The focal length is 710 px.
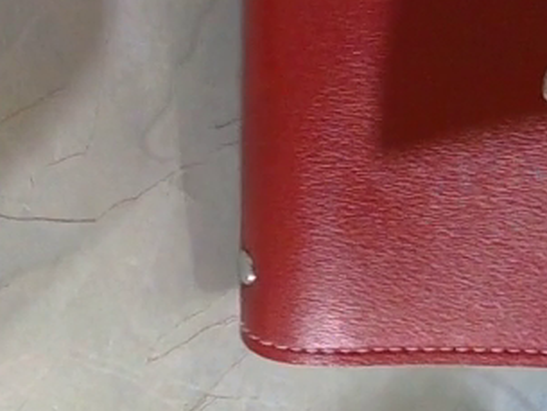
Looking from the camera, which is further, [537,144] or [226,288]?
[226,288]

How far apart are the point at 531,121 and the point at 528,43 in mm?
12

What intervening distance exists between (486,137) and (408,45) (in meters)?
0.02

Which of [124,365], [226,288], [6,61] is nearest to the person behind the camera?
[6,61]

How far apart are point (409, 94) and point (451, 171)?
14mm

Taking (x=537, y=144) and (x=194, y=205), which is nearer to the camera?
(x=537, y=144)

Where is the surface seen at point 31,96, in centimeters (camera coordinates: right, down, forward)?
(-3.9, -1.7, 11.0)

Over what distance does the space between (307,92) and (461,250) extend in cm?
3.7

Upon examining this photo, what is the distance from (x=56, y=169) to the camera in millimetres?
115

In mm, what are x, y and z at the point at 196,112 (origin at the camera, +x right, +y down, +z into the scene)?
(-16, -19, 141)

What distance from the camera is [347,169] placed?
118mm

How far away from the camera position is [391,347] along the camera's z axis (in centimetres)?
12.9

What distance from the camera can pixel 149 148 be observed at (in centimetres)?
13.2

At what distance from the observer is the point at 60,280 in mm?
117

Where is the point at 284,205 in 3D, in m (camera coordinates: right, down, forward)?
(0.002, 0.000, 0.122)

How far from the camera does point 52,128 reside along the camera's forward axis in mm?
114

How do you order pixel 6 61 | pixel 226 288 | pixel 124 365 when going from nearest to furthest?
pixel 6 61 → pixel 124 365 → pixel 226 288

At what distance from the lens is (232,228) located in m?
0.15

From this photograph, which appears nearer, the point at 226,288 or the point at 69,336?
the point at 69,336

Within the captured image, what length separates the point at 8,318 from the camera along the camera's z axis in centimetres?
11.0

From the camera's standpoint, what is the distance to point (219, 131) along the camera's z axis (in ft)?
0.48

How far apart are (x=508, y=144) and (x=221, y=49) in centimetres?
6.2
